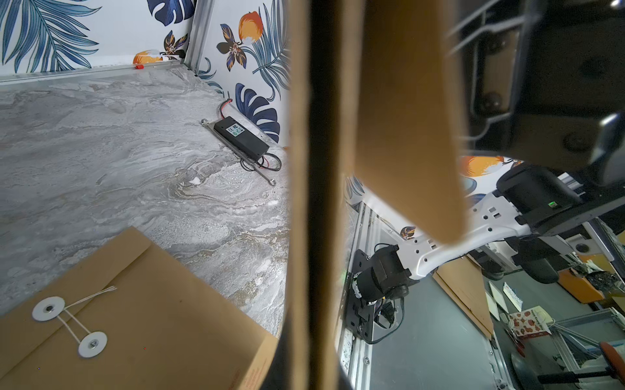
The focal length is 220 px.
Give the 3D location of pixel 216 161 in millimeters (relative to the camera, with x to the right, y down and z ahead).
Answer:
(-218, -52, 523)

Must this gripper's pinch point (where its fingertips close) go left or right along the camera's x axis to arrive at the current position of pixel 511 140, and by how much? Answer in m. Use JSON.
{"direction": "right", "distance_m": 0.101}

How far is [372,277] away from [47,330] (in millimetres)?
487

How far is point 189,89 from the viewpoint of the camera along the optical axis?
628 millimetres

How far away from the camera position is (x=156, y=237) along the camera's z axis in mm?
358

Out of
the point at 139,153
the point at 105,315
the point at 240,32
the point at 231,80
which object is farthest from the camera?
the point at 231,80

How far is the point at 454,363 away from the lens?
0.556 metres

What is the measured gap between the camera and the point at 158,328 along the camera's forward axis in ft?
0.961

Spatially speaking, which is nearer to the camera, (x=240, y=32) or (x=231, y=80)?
(x=240, y=32)

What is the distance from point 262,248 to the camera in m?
0.454

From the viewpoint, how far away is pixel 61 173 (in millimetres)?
337

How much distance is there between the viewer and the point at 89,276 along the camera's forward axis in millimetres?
285

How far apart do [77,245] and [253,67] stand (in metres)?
0.596

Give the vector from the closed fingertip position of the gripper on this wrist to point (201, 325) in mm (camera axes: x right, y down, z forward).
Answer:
(-156, 144, 226)

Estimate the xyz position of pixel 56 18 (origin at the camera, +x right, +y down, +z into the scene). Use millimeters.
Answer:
(-466, -289, 403)

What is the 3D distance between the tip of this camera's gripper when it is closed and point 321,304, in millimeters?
23

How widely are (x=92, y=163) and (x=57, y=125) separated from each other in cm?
9.2

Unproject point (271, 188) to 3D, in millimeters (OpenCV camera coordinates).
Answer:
(-95, 9, 573)

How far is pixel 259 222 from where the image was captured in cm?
49.0

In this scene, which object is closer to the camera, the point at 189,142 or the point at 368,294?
the point at 368,294

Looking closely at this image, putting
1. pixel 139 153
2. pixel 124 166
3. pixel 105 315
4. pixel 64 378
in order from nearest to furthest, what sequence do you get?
1. pixel 64 378
2. pixel 105 315
3. pixel 124 166
4. pixel 139 153

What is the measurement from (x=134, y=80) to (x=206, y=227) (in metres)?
0.409

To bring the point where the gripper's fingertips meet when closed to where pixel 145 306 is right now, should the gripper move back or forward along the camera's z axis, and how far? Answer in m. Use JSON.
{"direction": "forward", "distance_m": 0.204}

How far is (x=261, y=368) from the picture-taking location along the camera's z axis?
0.328 m

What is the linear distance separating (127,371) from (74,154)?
0.326 metres

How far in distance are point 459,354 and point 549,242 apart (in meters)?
0.441
